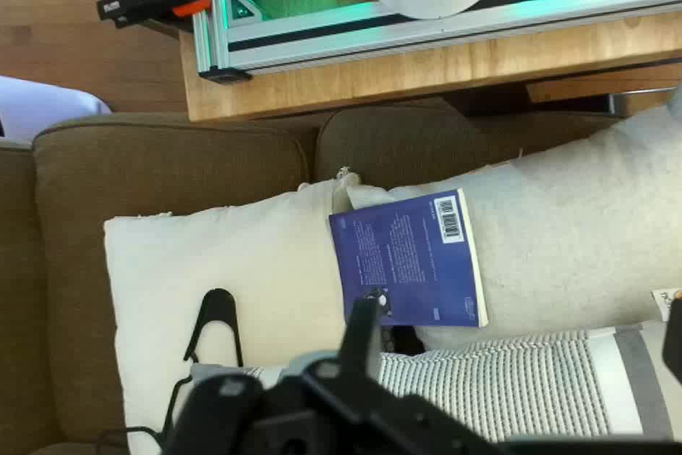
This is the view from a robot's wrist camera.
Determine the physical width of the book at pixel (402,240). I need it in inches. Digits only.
6.1

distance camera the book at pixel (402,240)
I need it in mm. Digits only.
654

